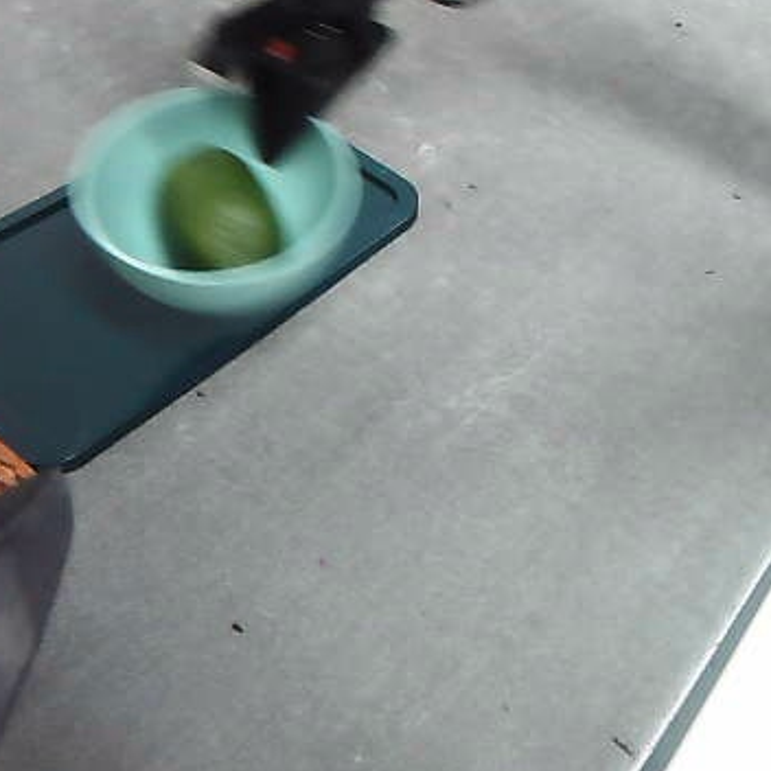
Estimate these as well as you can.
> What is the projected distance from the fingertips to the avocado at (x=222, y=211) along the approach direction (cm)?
38.9 centimeters
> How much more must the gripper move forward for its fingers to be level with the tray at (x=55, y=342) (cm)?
35.5 centimeters
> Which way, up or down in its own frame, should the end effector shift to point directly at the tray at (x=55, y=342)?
down
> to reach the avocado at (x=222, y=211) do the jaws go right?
nope
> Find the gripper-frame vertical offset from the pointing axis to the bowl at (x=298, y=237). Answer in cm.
down by 10.8 centimeters
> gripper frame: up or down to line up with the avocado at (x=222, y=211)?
down
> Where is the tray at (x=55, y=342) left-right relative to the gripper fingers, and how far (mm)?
left by 198 millimeters
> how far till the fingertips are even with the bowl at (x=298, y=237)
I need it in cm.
39.8 centimeters
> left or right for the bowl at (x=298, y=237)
left
